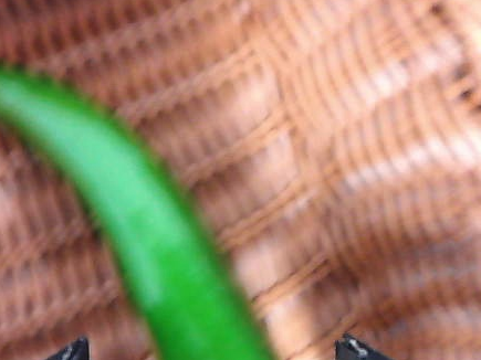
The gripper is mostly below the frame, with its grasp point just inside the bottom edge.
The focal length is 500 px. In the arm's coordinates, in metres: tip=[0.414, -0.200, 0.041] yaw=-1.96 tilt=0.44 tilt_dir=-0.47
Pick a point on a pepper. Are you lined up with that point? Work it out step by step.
Pepper: at (174, 284)
Spot straight below the gripper: (214, 353)
Gap right in the picture ≈ -0.010 m
Gap up in the picture ≈ 0.017 m
Picture right, in the arm's axes = (cos(yaw), sin(yaw)) = (cos(-1.96), sin(-1.96)) = (-0.379, -0.925)
Picture up, in the arm's axes = (-sin(yaw), cos(yaw)) = (0.925, -0.379)
Move = gap right × picture right + gap up × picture up = -0.010 × (-0.379, -0.925) + 0.017 × (0.925, -0.379) = (0.020, 0.003) m
Target = tip + move = (0.414, -0.200) + (0.020, 0.003) = (0.434, -0.197) m
Distance to move = √(0.020² + 0.003²) = 0.02022 m
Lined up (within 0.02 m)? 0.02022 ≥ 0.02, so no
